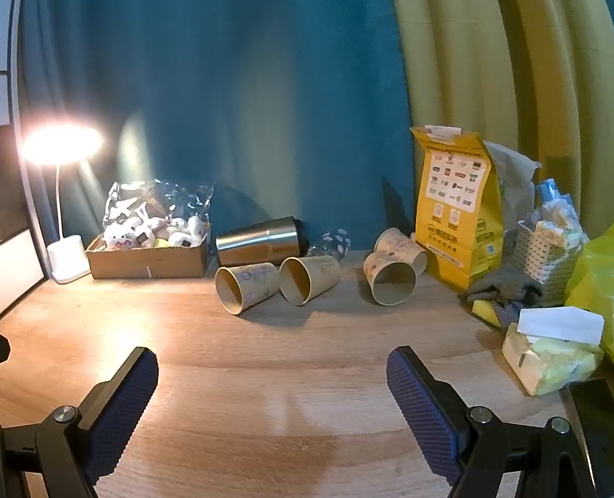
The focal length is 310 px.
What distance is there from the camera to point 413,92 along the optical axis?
0.56 m

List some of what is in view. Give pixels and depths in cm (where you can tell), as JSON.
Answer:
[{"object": "basket", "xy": [542, 249], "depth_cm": 38.1}, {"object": "tissue pack", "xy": [550, 361]}, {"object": "phone", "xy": [601, 438]}, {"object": "steel tumbler", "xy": [260, 241], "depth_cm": 57.6}]

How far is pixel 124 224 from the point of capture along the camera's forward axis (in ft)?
1.78

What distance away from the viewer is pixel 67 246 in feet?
1.81

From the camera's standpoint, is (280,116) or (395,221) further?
(395,221)

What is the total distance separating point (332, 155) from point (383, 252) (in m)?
0.22

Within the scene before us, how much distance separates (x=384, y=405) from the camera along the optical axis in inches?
11.49

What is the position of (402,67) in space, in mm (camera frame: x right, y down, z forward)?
(203, -367, 543)

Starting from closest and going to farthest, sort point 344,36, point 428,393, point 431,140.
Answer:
point 428,393 → point 431,140 → point 344,36

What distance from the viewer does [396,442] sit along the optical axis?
0.25 meters

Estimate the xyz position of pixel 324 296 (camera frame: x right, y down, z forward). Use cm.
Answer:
(2.8, 7.6, 50.1)

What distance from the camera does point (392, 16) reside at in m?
0.49

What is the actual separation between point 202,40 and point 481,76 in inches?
21.82

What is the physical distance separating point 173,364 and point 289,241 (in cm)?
30.9

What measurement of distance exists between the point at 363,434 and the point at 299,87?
0.56 m

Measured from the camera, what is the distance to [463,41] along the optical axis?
469mm

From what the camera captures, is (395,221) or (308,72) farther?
(395,221)

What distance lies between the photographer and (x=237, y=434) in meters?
0.26
